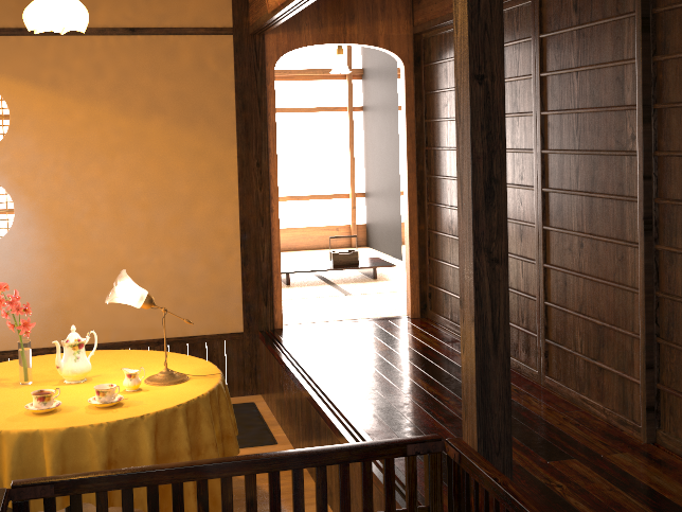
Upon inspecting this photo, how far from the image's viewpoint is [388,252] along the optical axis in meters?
10.2

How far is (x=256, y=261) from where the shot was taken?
638cm

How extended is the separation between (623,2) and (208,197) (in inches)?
127

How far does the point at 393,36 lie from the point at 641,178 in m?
2.98

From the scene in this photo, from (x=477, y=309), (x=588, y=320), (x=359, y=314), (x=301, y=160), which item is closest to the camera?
(x=477, y=309)

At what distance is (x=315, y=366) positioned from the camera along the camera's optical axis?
5431 mm

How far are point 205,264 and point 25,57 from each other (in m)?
1.76

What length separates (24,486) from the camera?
231 centimetres

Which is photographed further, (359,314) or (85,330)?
(359,314)

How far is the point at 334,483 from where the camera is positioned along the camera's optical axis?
444cm

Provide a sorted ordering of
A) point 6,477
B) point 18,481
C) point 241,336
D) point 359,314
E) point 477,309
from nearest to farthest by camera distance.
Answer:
point 18,481, point 477,309, point 6,477, point 241,336, point 359,314

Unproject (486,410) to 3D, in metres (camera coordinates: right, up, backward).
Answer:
(0.40, -0.42, -2.64)

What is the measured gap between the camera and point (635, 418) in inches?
160

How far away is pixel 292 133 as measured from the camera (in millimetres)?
14883

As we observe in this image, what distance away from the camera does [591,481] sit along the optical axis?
358 centimetres

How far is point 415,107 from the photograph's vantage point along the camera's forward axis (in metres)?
6.53

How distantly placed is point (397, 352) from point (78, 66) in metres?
2.72

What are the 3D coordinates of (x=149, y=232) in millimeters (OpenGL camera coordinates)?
(-1262, 155, -6191)

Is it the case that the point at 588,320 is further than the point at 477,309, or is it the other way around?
the point at 588,320

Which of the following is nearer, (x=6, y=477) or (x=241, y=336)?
(x=6, y=477)

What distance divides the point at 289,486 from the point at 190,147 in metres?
2.43

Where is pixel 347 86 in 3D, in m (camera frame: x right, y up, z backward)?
(0.08, 1.94, -10.64)

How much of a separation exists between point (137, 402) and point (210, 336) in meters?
2.49
